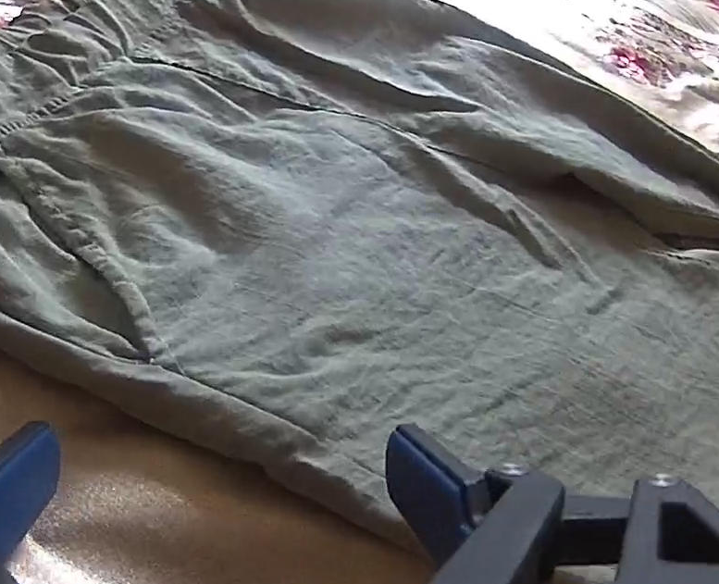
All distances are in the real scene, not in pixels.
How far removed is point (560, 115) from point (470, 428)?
26.5 cm

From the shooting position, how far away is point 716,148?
0.491 metres

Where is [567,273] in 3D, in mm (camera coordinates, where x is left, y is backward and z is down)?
(-90, -286, -7)

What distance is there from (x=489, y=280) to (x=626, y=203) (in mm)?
116

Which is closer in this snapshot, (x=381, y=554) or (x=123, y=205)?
(x=381, y=554)

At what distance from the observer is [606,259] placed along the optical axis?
0.305 metres

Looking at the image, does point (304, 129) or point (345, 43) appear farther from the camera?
point (345, 43)

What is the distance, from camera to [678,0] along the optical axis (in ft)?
2.666

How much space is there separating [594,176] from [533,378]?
0.465 feet

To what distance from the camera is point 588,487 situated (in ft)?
0.673

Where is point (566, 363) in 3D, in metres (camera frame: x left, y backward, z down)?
(-0.075, -0.239, 0.025)

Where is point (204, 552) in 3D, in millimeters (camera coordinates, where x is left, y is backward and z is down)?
(35, -155, 63)

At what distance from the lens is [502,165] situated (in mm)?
326

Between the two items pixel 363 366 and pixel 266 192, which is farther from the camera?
pixel 266 192

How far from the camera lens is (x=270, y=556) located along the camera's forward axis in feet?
0.526

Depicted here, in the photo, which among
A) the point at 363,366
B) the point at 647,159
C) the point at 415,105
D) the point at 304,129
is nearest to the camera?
the point at 363,366

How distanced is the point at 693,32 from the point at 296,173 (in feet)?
2.176

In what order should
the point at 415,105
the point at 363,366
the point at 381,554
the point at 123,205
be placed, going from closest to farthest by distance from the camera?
1. the point at 381,554
2. the point at 363,366
3. the point at 123,205
4. the point at 415,105

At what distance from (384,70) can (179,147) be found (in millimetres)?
168

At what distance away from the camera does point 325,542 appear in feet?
0.550

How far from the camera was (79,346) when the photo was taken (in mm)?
169

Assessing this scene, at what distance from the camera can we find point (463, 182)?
300 mm

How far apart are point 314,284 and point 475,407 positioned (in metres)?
0.064
